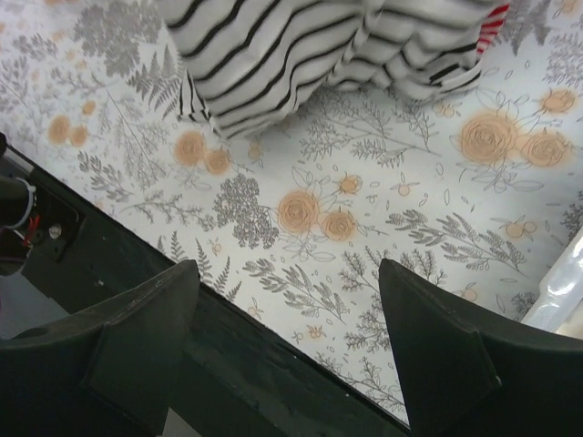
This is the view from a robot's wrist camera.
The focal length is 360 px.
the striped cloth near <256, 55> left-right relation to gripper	left
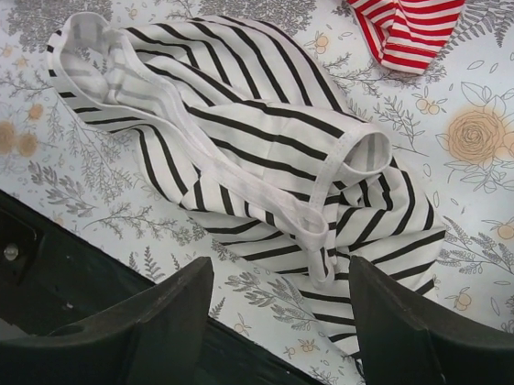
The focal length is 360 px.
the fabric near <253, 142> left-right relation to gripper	left
